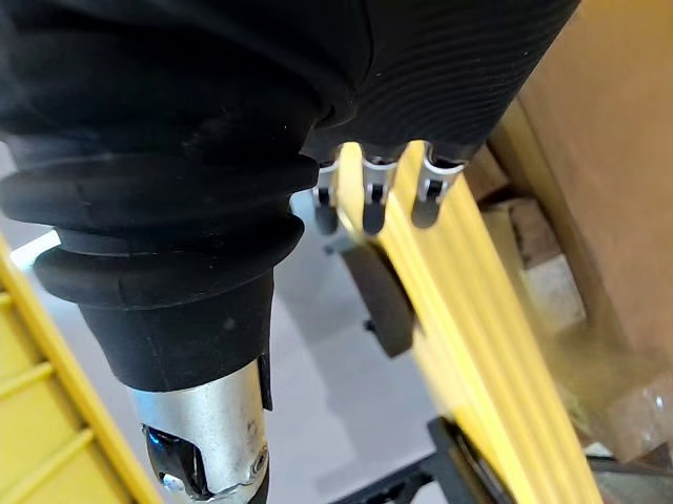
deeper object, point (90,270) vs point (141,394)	Point (141,394).
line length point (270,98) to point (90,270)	2 inches.
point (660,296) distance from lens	17 inches.
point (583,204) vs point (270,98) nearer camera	Point (270,98).
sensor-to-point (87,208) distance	2 inches.
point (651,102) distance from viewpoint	16 inches.
